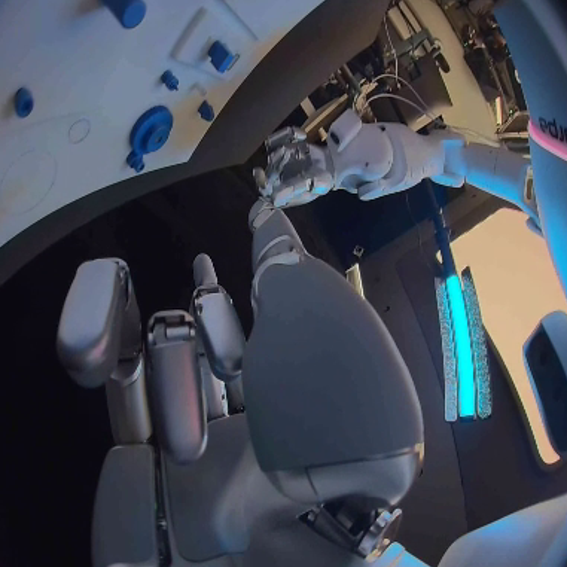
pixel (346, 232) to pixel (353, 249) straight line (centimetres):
22.6
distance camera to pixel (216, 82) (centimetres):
22.2
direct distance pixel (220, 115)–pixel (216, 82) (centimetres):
10.6
